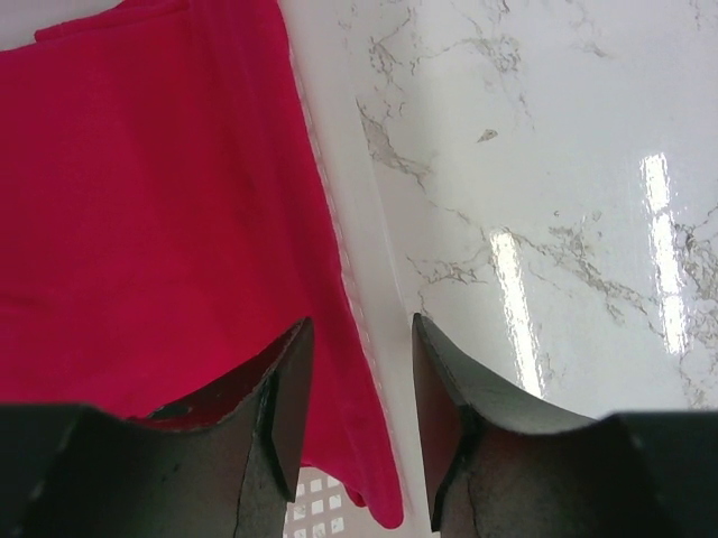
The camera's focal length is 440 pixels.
Q1. How far does the red cloth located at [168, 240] sit to either side of the jaws?
[A] right 99 mm
[B] left 99 mm
A1. B

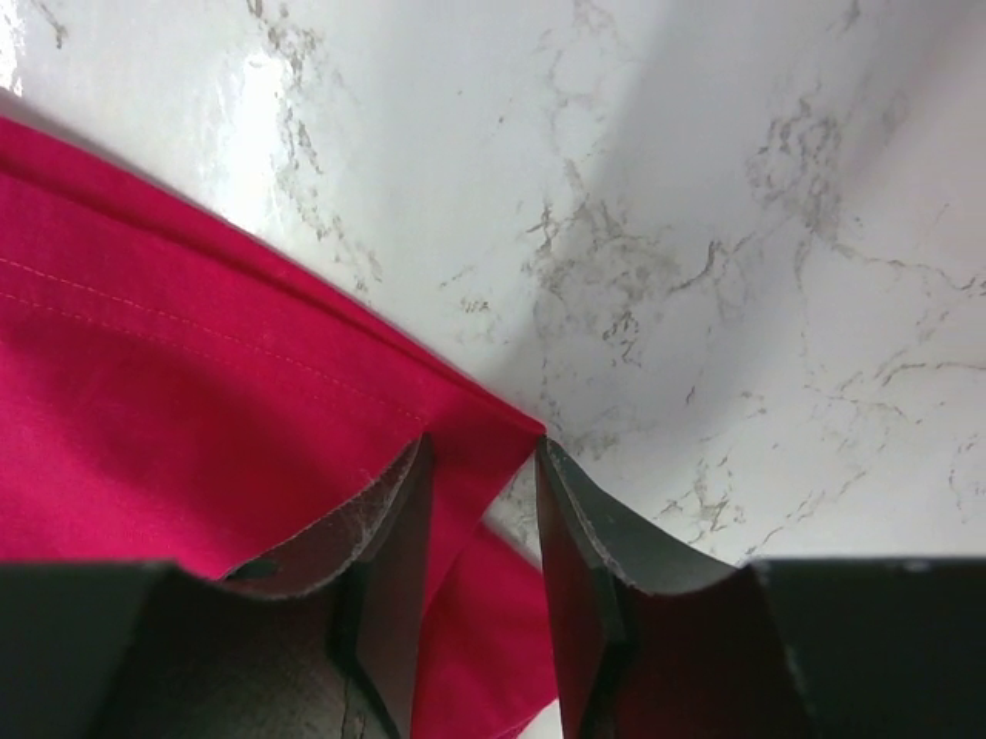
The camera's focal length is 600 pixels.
Q2. How far does the red cloth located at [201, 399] sit to either side of the jaws?
[A] left 69 mm
[B] right 69 mm
A2. A

